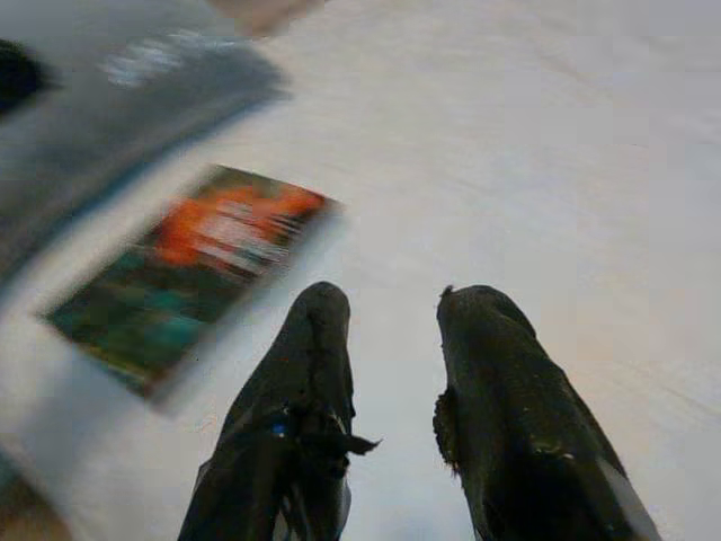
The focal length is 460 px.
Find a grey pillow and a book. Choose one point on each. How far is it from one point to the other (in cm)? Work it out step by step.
Grey pillow: at (147, 72), depth ≈ 43.9 cm
Book: at (147, 309), depth ≈ 34.7 cm
Offset across the image ≈ 22.3 cm
Depth offset = 43.9 − 34.7 = 9.2 cm
Distance = √(offset across the image² + depth offset²) = √(22.3² + 9.2²) = 24.1 cm
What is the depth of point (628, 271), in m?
0.322
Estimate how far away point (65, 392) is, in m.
0.346
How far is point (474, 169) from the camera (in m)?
0.427
